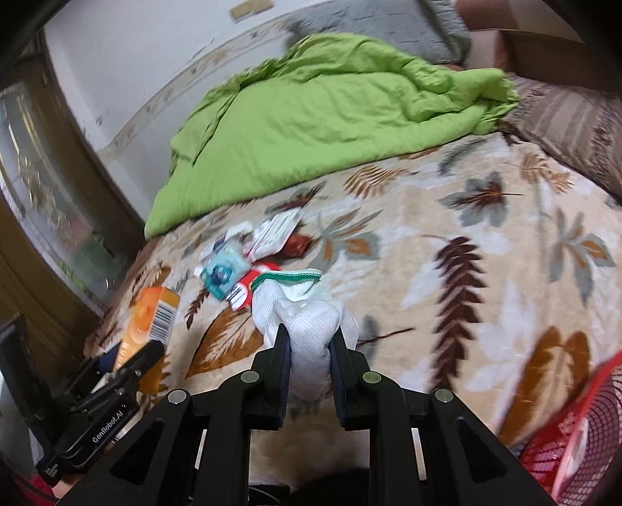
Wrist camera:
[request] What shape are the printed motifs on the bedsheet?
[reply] They are shaped like leaves, some broad and some feathery like fern fronds.
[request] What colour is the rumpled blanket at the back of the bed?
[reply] Bright lime green
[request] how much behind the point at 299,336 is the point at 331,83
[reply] 43.8 cm
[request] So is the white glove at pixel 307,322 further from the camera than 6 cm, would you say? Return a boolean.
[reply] true
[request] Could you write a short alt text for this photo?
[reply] A black gripper holds a bunched white knitted item above a bed with a patterned sheet, with small packages lying nearby.
